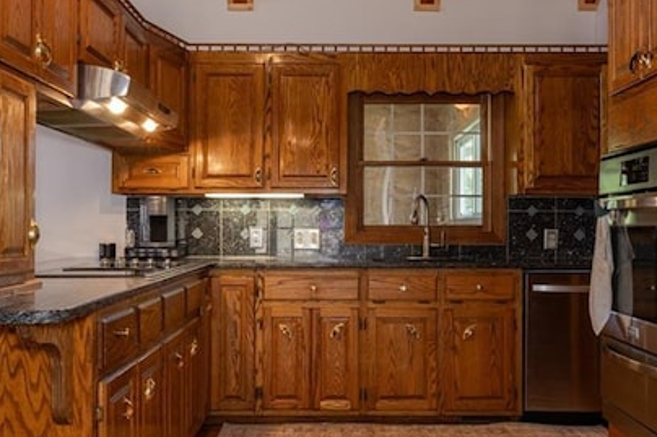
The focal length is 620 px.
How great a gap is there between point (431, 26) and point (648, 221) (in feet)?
8.18

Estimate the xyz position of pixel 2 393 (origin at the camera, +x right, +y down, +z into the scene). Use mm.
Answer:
(-881, 475, 1676)

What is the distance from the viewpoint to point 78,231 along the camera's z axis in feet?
13.3

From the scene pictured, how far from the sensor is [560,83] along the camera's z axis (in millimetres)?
3907

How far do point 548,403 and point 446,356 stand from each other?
67cm

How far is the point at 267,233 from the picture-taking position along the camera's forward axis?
167 inches

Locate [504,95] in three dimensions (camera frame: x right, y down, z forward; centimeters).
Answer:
(118, -83, 417)

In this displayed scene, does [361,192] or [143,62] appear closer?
[143,62]

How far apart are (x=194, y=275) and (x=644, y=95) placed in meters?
2.25

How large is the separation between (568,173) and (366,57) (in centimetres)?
146

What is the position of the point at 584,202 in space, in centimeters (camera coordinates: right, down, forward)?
(174, -11, 422)

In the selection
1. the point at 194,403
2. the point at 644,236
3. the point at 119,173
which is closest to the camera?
the point at 644,236

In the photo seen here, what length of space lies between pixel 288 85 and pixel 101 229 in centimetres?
154

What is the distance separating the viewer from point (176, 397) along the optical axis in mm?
2779

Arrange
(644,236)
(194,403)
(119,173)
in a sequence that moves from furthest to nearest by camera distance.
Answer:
(119,173) > (194,403) > (644,236)

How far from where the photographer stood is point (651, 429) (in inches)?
85.7

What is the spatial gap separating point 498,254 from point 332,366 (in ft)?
4.57

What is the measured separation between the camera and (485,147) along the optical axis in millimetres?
4259

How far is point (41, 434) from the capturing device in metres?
1.70

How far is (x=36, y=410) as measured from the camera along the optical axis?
5.56 feet

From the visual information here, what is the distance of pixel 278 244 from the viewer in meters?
4.23

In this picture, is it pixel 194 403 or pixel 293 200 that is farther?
pixel 293 200
